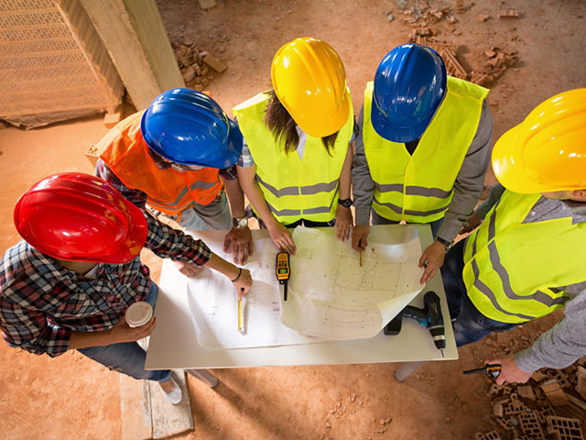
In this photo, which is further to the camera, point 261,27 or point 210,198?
point 261,27

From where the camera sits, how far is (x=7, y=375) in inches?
113

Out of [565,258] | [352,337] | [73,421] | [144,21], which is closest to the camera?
[565,258]

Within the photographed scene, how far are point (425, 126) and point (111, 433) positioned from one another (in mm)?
3004

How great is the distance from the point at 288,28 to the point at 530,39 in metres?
3.51

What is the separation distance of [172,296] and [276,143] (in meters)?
0.98

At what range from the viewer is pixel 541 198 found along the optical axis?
1400mm

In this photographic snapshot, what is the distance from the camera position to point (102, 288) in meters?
1.54

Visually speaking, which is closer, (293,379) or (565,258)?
(565,258)

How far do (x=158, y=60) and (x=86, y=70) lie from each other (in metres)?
0.78

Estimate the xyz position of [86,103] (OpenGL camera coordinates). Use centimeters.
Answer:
(-250, 141, -422)

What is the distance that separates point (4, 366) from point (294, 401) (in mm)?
2445

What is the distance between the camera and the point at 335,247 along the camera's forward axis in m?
1.92

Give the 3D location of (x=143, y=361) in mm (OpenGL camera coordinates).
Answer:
(-902, -852, -2098)

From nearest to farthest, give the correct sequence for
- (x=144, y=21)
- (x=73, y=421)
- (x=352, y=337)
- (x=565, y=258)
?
(x=565, y=258), (x=352, y=337), (x=73, y=421), (x=144, y=21)

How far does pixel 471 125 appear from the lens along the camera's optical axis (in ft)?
5.20

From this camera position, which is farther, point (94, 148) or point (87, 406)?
point (94, 148)

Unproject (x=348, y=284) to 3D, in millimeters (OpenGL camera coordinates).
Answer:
(283, -329, -1765)

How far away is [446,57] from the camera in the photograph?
183 inches

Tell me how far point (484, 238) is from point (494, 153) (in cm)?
46

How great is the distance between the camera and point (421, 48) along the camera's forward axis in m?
1.44

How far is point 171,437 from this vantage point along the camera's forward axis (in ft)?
8.38

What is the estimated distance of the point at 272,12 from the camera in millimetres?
5675
